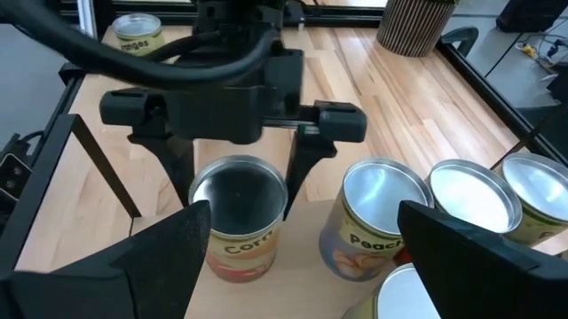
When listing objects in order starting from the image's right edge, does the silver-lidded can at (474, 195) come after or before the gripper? before
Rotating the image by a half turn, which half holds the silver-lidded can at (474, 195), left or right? left
